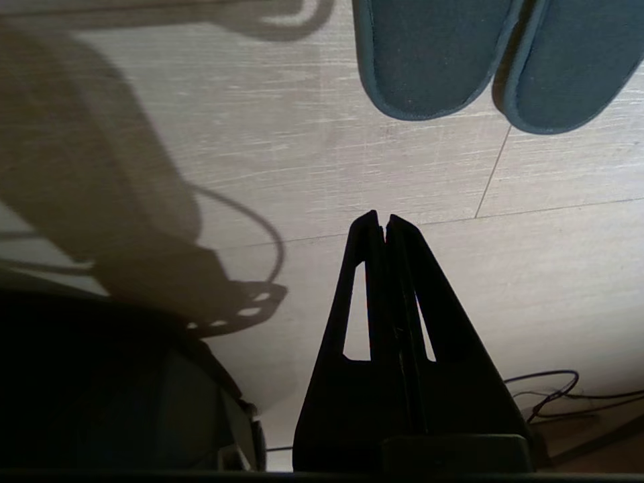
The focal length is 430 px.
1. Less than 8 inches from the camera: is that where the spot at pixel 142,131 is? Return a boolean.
false
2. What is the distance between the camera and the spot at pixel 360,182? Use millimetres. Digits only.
310
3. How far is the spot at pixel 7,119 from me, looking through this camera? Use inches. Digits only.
9.2
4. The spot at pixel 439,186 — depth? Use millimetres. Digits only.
327
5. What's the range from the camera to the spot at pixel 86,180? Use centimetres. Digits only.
27.6
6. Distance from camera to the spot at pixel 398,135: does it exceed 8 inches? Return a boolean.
true
